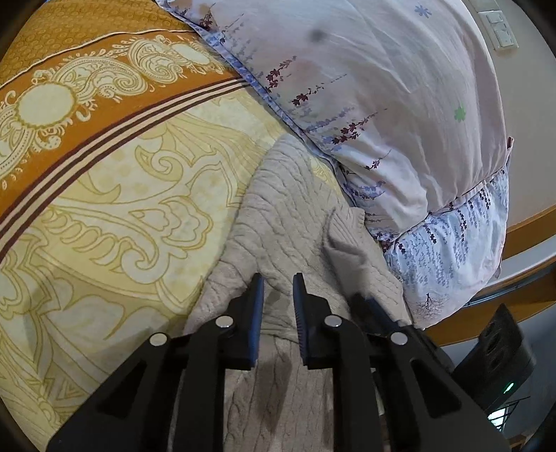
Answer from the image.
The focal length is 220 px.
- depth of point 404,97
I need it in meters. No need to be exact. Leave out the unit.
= 0.17
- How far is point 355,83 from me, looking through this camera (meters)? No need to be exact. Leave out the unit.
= 0.17
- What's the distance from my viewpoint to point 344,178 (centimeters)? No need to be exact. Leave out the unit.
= 28
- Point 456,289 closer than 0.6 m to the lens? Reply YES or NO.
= YES
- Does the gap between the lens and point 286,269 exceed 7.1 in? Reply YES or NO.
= NO
